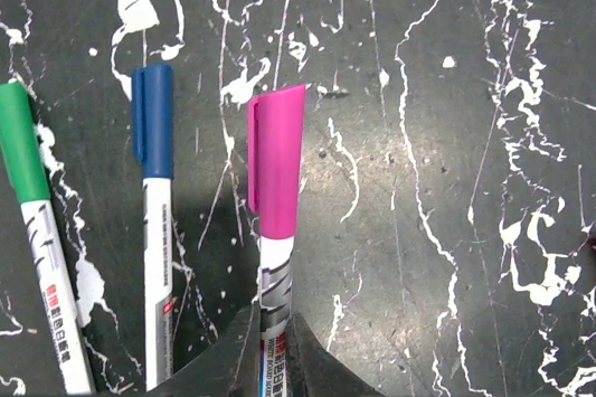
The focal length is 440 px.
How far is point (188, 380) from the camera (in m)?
0.09
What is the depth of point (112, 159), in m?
0.17
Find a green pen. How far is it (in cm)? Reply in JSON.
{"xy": [11, 114], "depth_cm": 15.4}
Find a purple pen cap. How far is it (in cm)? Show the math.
Location: (275, 120)
Endpoints: (268, 237), (277, 91)
Size in pixels = √((277 - 268)² + (237 - 91)²) = 146 px
Physical size ≈ 4.0 cm
Depth = focal length × physical size / size in pixels = 440 × 4.0 / 146 = 12.1 cm
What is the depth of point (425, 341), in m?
0.18
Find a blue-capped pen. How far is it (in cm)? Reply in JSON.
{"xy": [150, 81], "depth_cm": 15.5}
